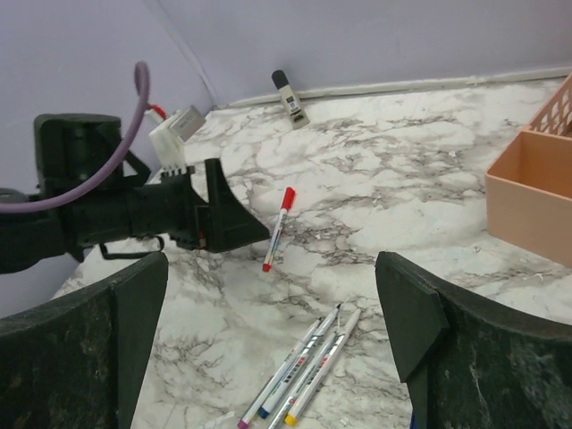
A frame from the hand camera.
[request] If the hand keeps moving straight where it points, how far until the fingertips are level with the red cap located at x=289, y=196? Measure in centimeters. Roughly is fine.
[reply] 27cm
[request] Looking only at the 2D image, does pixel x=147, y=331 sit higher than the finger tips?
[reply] no
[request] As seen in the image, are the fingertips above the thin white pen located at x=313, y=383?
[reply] yes
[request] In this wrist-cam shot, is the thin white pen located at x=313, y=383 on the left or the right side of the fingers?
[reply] right
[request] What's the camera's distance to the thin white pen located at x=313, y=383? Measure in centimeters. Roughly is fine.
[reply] 33cm
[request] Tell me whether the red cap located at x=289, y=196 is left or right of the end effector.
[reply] right
